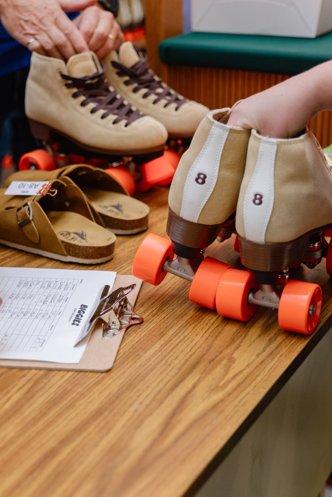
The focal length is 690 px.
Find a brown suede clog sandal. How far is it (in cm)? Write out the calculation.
Position in the image: (99, 197)
Opposite edges: (18, 171), (148, 220)
Span in the image = sqrt((148 - 18)^2 + (220 - 171)^2) = 139 px
Actual span ≈ 21.7 cm
Distance from the camera = focal length * actual span / span in the image = 690 * 21.7 / 139 = 107.7 cm
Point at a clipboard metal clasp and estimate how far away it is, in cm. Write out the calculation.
Position in the image: (120, 314)
Opposite edges: (112, 337), (131, 285)
Span in the image = sqrt((131 - 112)^2 + (337 - 285)^2) = 55 px
Actual span ≈ 7.0 cm
Distance from the camera = focal length * actual span / span in the image = 690 * 7.0 / 55 = 87.8 cm
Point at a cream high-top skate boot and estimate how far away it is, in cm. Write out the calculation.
Position in the image: (198, 209)
Opposite edges: (189, 297), (229, 110)
Span in the image = sqrt((229 - 189)^2 + (297 - 110)^2) = 191 px
Actual span ≈ 22.9 cm
Distance from the camera = focal length * actual span / span in the image = 690 * 22.9 / 191 = 82.7 cm
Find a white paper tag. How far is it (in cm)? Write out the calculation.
Position in the image: (25, 188)
Opposite edges: (6, 190), (46, 184)
Span in the image = sqrt((46 - 6)^2 + (190 - 184)^2) = 40 px
Actual span ≈ 6.1 cm
Distance from the camera = focal length * actual span / span in the image = 690 * 6.1 / 40 = 105.2 cm
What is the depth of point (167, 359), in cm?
80.6
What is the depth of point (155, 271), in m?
0.87
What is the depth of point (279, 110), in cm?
78.1
